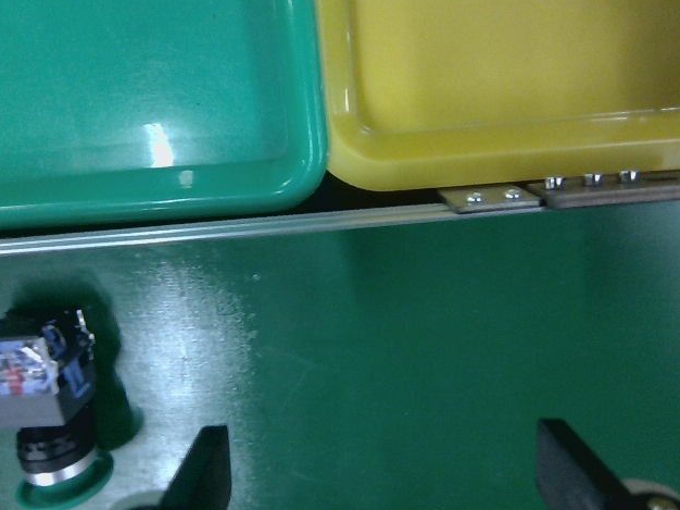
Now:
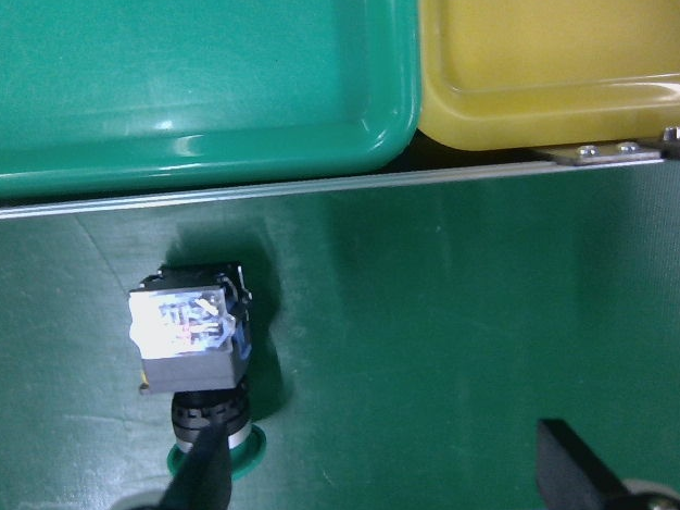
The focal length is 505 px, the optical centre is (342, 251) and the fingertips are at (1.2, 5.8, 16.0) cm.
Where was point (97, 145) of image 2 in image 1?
[34, 182]
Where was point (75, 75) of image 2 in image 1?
[12, 115]
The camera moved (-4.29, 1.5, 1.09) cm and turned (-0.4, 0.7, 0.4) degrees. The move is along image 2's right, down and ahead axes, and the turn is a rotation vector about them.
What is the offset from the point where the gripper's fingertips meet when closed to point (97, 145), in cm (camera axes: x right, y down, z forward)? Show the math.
In image 1: (34, 182)
Lens distortion: small
Corrected for the turn = (34, 182) rotated by (0.4, -0.7, -0.4) degrees = (25, 180)
Disparity in x = 25 - 97 = -72 px
Pixels from centre = 25 - 342 = -317 px
Depth = (focal length * move right - pixels from centre * move ahead) / disparity = (505 * (-4.29) - (-317) * 1.09) / (-72) = (-2166.45 - (-345.53)) / (-72) = -1820.92 / (-72) = 25.3 cm
Right of the camera = (x - centre x) * depth / focal length = (97 - 342) * 25.3 / 505 = -12.3 cm
Down from the camera = (y - centre y) * depth / focal length = (145 - 251) * 25.3 / 505 = -5.3 cm
Offset = (right, down, depth) - fingertips = (-12.3, -5.3, 25.3) - (1.2, 5.8, 16.0) = (-13.5, -11.1, 9.3) cm
Between the fingers? no
